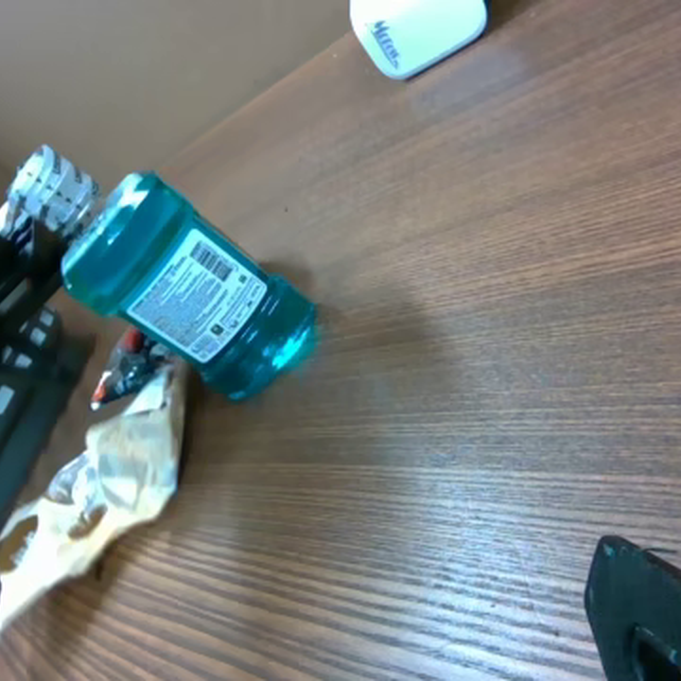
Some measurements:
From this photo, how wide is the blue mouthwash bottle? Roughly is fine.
7 centimeters

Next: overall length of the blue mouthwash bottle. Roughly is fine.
13 centimeters

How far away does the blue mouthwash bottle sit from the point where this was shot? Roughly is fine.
32 centimeters

